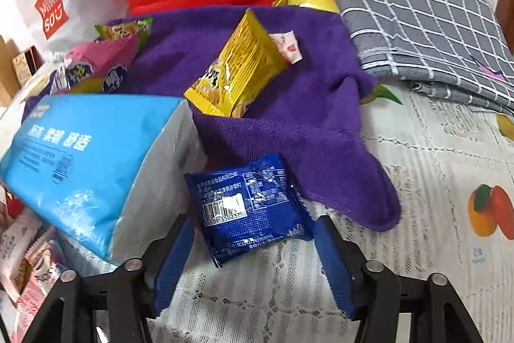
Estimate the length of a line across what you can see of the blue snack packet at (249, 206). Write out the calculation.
Real span ≈ 5.5 cm
Edges: (200, 221), (297, 192)
Span in the image = √((297 − 200)² + (221 − 192)²) = 101 px
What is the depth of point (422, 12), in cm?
21.7
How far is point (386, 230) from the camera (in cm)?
11.9
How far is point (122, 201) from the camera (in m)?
0.084
